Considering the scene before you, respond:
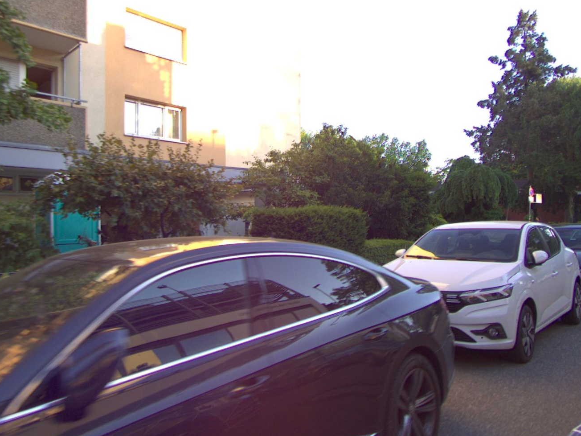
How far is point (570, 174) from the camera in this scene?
38267 mm

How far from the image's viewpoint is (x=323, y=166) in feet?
43.7

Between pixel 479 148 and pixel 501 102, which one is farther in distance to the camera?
pixel 479 148

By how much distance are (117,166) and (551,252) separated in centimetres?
604

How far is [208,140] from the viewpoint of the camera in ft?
52.9

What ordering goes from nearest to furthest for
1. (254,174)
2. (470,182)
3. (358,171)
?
(254,174)
(358,171)
(470,182)

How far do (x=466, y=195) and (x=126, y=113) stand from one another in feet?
99.2

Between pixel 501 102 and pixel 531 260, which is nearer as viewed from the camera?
pixel 531 260

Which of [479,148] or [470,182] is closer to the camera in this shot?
[470,182]

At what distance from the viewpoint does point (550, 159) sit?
39239mm

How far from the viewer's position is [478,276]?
5.08 meters

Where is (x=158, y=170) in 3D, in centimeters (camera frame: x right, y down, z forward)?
(-213, -73, 691)

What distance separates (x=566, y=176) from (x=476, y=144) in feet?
26.3

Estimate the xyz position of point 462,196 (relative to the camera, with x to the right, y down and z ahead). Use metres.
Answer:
(13.55, -1.66, 37.73)

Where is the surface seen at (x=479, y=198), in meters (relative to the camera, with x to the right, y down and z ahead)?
(14.89, -1.55, 37.80)

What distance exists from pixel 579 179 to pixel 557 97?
664 cm

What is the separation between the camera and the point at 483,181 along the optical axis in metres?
35.6

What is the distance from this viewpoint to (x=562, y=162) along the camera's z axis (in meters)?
37.6

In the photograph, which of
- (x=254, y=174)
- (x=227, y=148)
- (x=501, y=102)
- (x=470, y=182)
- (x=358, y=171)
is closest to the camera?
(x=254, y=174)

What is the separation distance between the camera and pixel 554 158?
39.2 m

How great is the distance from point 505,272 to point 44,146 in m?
9.16

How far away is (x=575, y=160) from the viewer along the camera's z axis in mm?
39110

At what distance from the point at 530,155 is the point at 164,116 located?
33.7m
